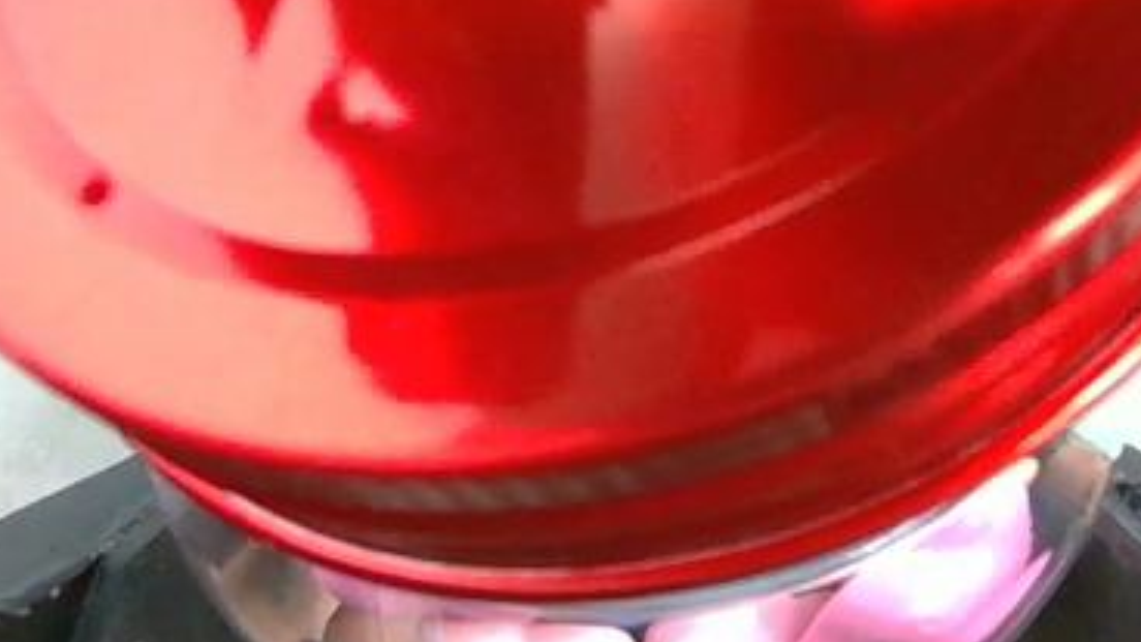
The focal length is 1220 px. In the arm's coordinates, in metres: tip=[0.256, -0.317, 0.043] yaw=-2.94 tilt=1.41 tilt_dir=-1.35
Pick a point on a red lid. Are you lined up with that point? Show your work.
Red lid: at (590, 35)
Spot straight below the gripper: (643, 387)
Gap right in the image ≈ 0.008 m (measured parallel to the ground, though from here the point appears left of the landing spot)
Gap up in the image ≈ -0.027 m (measured parallel to the ground, though from here the point appears above the landing spot)
Image right, in the arm's axes = (cos(yaw), sin(yaw)) = (cos(-2.94), sin(-2.94)) = (-0.980, -0.200)
Image up, in the arm's axes = (-sin(yaw), cos(yaw)) = (0.200, -0.980)
Move = gap right × image right + gap up × image up = 0.008 × (-0.980, -0.200) + (-0.027) × (0.200, -0.980) = (-0.013, 0.025) m
Goal = tip + move = (0.256, -0.317) + (-0.013, 0.025) = (0.243, -0.292) m
Length of the move = √((-0.013)² + 0.025²) = 0.028 m
Lined up (within 0.02 m)? 0.028 ≥ 0.02, so no
